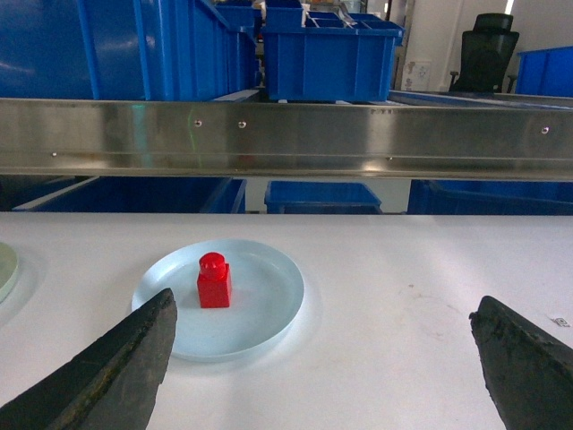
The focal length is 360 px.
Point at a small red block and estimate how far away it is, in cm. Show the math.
Pixel: (214, 281)
Edges: (214, 252), (214, 307)
Span in pixels = 307 − 252 = 55 px
Real span ≈ 6.1 cm
Distance from the camera = focal length × real span / span in pixels = 360 × 6.1 / 55 = 39.9 cm
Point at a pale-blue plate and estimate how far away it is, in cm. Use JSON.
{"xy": [269, 309], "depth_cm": 38.4}
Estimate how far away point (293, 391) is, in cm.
30.7
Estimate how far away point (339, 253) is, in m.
0.49
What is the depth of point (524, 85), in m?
1.34
